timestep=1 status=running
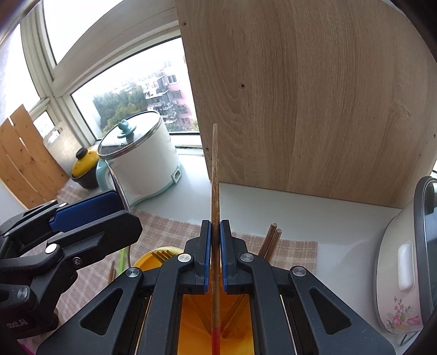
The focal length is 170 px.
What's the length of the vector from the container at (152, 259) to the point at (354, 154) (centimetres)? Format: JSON {"value_cm": 33.4}
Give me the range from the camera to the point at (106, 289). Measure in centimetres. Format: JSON {"value_cm": 5.0}
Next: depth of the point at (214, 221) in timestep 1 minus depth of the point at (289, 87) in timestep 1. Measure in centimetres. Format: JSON {"value_cm": -7.5}
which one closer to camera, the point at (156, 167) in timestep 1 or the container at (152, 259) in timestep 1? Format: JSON {"value": "container at (152, 259) in timestep 1"}
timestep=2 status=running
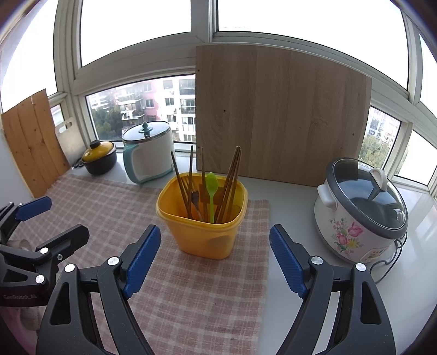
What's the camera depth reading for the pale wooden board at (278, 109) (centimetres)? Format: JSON {"value_cm": 41.3}
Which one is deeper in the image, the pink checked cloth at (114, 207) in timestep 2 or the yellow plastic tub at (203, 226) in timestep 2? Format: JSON {"value": "pink checked cloth"}
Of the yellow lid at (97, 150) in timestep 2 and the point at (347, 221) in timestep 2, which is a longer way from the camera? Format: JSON {"value": "yellow lid at (97, 150) in timestep 2"}
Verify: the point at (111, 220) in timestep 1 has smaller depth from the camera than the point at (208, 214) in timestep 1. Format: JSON {"value": true}
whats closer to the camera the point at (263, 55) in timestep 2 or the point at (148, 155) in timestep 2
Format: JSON {"value": "point at (263, 55) in timestep 2"}
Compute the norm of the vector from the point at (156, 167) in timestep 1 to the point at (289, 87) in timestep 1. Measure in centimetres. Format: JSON {"value_cm": 28.8}
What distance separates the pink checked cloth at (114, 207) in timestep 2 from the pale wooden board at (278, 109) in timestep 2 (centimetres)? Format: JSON {"value_cm": 55.1}
